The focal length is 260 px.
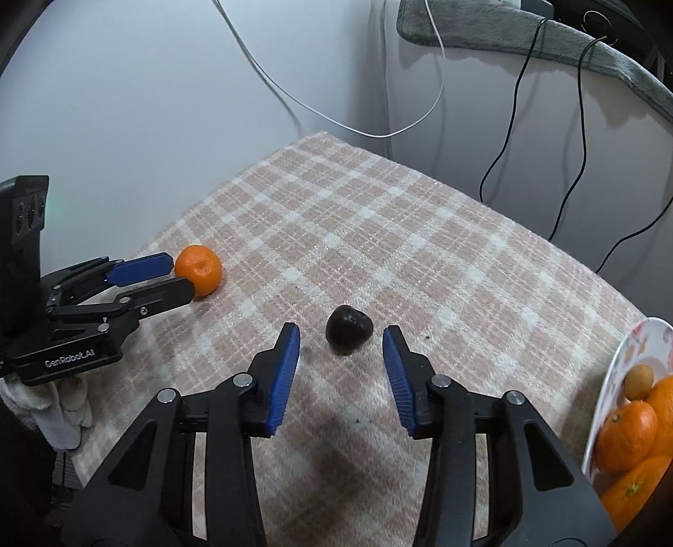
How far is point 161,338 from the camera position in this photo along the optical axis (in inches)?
6.05

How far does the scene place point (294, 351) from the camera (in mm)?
104

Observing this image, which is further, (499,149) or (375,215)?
(499,149)

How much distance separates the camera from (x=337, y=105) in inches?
12.94

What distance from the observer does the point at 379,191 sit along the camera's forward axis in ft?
0.715

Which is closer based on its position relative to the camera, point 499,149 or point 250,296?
point 250,296

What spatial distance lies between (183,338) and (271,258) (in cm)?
8.8

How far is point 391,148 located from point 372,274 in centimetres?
37.2

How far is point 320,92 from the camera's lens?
296 mm

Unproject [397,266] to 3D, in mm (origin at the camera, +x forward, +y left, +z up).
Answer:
(168, -39, 0)

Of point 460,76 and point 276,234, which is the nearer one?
point 276,234

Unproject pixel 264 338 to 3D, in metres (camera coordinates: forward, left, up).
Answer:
(0.150, 0.045, -0.044)

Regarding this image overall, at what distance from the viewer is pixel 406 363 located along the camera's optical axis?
88mm

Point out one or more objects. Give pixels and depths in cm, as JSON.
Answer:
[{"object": "checked desk cloth", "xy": [379, 219], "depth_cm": 19.7}, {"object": "small dark fruit", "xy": [349, 328], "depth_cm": 13.0}]

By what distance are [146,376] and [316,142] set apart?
0.970 feet

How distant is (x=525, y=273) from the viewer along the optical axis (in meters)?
0.149

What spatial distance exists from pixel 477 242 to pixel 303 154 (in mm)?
208

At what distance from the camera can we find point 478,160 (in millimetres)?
335
